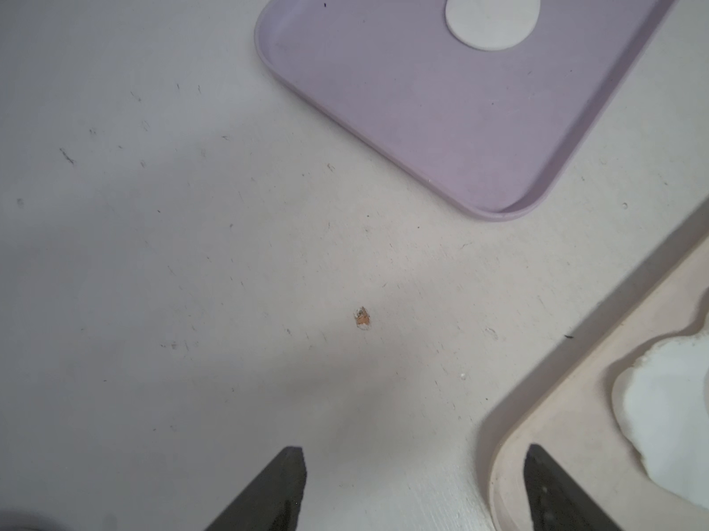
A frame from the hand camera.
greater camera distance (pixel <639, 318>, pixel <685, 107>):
pixel <685, 107>
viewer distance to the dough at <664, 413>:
5 in
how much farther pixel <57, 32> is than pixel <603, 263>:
4 in
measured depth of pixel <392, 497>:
6 in
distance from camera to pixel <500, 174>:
7 in
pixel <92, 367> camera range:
7 in
